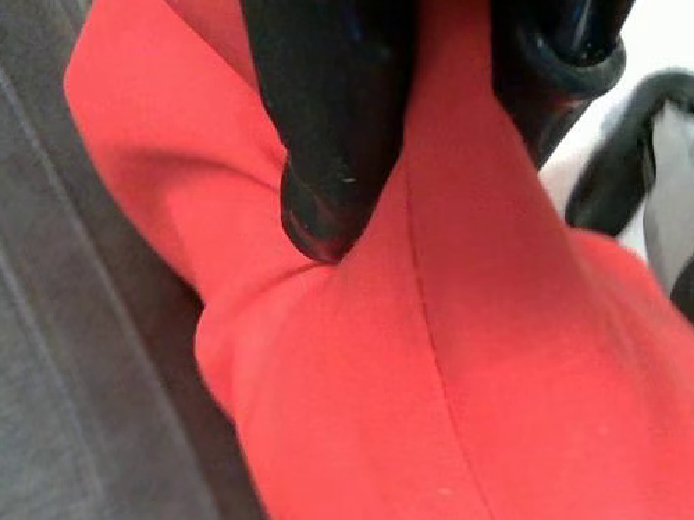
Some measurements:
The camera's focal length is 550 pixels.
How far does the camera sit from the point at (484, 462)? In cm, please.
6.0 centimeters
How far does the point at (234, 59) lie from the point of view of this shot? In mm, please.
87 millimeters
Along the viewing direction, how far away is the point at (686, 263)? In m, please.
0.314 meters
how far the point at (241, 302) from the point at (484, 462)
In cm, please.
6.2 centimeters
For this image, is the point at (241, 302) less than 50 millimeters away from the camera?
no
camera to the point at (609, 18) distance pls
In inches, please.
2.2 inches
